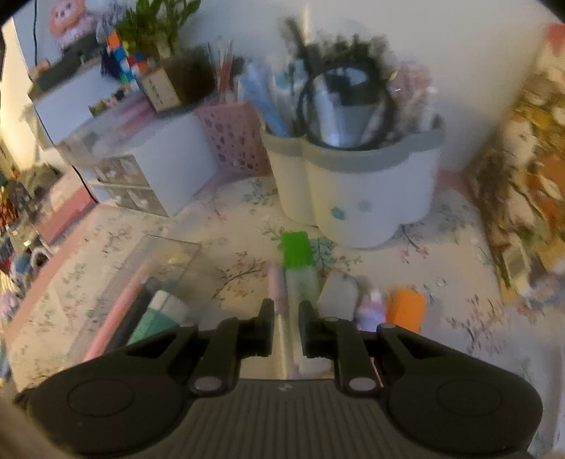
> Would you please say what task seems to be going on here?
It looks like small stationery items are being picked up or tidied on a desk, perhaps into the clear tray.
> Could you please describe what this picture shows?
A desk with a patterned surface holds a few pens and other small stationery items, a clear plastic tray on the left, and white containers full of pens and tools at the back, with dark gripper fingers in the foreground.
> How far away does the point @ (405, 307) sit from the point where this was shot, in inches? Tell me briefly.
Roughly 6.2 in from the viewpoint.
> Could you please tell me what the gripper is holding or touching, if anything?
The gripper does not appear to be clearly holding anything, though its fingers are close to the stationery on the desk.
